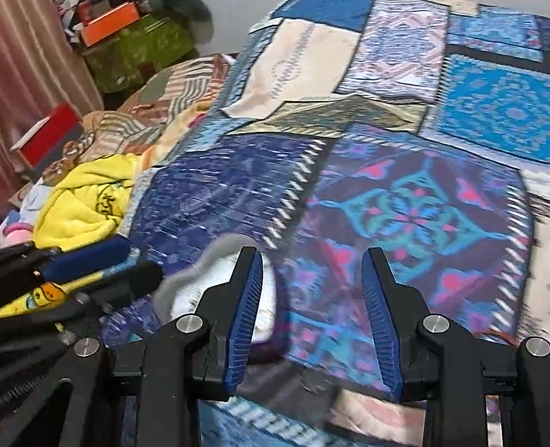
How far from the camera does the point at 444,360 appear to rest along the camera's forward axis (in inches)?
2.58

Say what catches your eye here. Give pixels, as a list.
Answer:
- box (228, 279)

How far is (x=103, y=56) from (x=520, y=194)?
175.4 centimetres

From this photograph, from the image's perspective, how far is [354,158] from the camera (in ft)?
1.02

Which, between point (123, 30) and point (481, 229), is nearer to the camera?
point (481, 229)

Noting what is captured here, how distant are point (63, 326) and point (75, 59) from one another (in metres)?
1.89

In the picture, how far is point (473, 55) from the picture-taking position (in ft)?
1.59

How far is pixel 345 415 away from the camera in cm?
19.9

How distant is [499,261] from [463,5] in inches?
25.11

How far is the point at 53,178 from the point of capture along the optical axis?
812 mm

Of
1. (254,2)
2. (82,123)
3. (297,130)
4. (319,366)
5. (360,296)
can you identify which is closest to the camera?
(319,366)

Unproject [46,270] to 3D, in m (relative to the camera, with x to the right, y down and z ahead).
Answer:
(-0.132, 0.032, 0.168)

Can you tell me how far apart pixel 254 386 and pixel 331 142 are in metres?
0.24

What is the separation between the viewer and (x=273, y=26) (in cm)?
62.9

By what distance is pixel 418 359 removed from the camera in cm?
7.1

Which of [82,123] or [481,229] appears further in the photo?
[82,123]

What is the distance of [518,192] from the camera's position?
254 millimetres

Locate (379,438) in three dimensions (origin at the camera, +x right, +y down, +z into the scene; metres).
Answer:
(0.060, 0.138, 0.180)
